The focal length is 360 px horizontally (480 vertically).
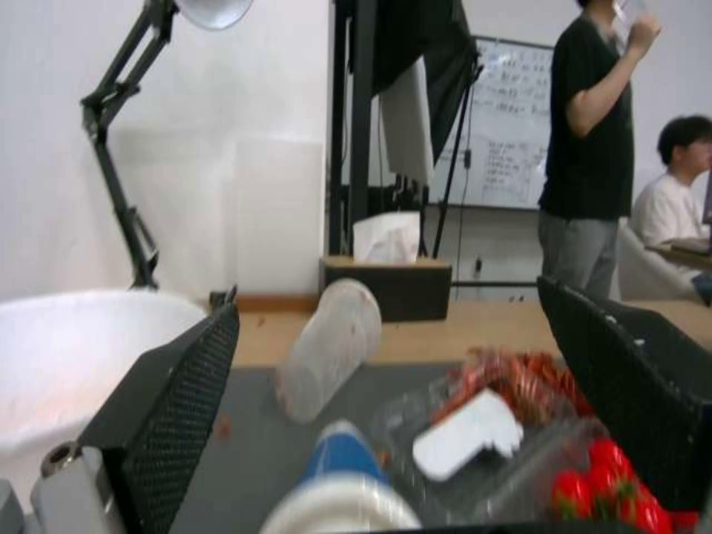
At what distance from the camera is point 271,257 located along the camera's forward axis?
652 millimetres

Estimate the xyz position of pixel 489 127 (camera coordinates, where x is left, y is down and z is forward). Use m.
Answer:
(-0.936, -0.748, 2.510)

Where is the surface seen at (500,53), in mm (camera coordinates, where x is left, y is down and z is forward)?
(-994, -1113, 2439)

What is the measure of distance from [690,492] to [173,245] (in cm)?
72.2

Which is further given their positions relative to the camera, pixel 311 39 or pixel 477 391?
pixel 311 39

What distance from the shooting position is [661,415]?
72mm

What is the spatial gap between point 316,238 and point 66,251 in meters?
0.446

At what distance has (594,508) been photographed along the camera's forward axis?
0.864 ft

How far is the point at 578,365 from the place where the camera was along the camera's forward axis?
0.099 m

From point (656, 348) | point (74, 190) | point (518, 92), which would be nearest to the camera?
point (656, 348)

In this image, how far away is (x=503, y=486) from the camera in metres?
0.291

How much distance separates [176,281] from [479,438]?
0.577 metres

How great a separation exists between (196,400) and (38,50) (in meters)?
0.745

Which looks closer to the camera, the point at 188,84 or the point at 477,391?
the point at 477,391

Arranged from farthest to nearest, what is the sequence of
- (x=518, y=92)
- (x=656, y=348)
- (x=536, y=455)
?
(x=518, y=92)
(x=536, y=455)
(x=656, y=348)

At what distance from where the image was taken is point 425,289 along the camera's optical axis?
2.092 ft

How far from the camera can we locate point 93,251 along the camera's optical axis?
25.30 inches

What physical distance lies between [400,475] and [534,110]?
8.734 feet

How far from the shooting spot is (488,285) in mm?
2843

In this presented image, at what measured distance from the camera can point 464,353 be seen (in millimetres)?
545

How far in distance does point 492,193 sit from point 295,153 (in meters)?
2.269

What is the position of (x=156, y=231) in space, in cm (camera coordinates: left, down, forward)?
(36.5, -5.3, 65.8)

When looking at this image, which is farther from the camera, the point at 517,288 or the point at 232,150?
the point at 517,288
